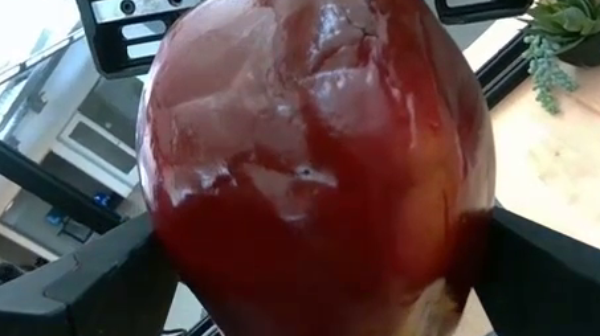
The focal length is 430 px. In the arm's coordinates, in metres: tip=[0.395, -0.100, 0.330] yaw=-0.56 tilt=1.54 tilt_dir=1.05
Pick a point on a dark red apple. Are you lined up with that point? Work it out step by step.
Dark red apple: pixel (318, 166)
Where the gripper would land if lowered straight down: below the picture
Gap right in the picture ≈ 0.021 m
Gap up in the picture ≈ -0.033 m, after correcting for the viewing angle (in raw pixels, the point is above the landing spot)
Picture right, in the arm's axes = (cos(yaw), sin(yaw)) = (cos(-0.56), sin(-0.56)) = (0.847, -0.531)
Picture up, in the arm's axes = (-sin(yaw), cos(yaw)) = (0.531, 0.847)
Move = gap right × picture right + gap up × picture up = 0.021 × (0.847, -0.531) + (-0.033) × (0.531, 0.847) = (0.000, -0.039) m
Target = tip + move = (0.395, -0.100) + (0.000, -0.039) = (0.395, -0.139) m
Length of the move = √(0.000² + (-0.039)²) = 0.039 m
Lined up (within 0.02 m)? 0.039 ≥ 0.02, so no
